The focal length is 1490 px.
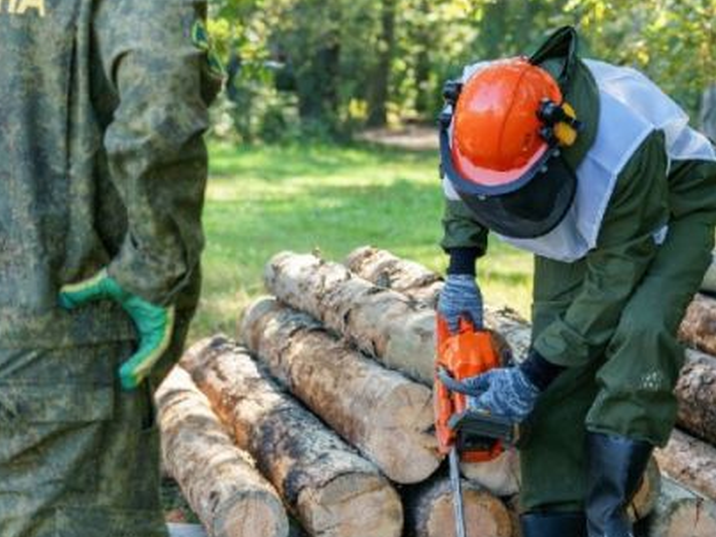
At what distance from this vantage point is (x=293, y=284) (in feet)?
27.1

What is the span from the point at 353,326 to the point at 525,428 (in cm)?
213

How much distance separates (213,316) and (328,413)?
15.4 ft

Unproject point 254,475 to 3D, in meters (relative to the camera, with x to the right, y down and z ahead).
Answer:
(-0.41, 0.81, 5.87)

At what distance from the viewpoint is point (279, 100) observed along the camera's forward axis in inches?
1193

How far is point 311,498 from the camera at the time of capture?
18.5ft

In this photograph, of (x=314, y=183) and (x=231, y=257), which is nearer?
(x=231, y=257)

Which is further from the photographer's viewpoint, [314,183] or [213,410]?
[314,183]

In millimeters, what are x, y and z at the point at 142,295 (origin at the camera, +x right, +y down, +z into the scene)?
(-476, 59, 3305)

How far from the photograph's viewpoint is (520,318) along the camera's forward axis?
7103mm

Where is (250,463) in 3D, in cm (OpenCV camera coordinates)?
(-44, 80, 621)

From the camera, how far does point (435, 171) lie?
25534 mm

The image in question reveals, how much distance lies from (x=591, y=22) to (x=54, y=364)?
8479mm

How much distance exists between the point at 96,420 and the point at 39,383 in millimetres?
151

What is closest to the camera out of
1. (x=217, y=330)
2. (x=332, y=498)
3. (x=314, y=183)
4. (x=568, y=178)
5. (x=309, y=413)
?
(x=568, y=178)

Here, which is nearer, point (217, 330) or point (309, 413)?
point (309, 413)

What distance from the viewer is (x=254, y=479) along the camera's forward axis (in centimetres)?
579

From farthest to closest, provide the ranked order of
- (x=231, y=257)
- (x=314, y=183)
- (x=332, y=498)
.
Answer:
(x=314, y=183) → (x=231, y=257) → (x=332, y=498)

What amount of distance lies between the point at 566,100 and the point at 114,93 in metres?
1.78

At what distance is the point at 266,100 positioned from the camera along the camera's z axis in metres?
29.9

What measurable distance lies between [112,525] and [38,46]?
1086 mm

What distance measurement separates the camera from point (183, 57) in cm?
318

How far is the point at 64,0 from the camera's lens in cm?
328
